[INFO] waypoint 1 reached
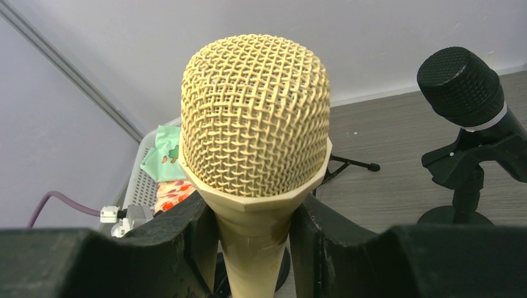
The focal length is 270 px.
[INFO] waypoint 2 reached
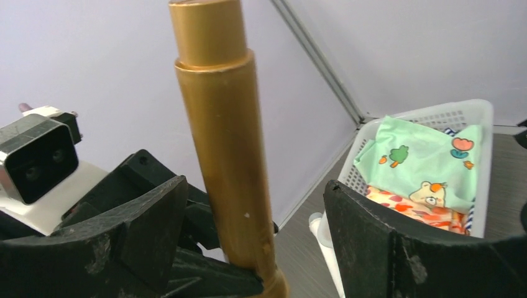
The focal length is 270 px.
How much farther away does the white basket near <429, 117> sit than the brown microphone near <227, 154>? 45.9 cm.
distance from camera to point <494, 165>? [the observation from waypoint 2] 50.4 cm.
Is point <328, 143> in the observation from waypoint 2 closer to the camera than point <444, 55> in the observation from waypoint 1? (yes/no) No.
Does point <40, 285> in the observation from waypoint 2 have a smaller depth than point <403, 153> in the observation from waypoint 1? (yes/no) Yes.
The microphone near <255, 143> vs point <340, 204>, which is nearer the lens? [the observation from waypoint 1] The microphone near <255, 143>.
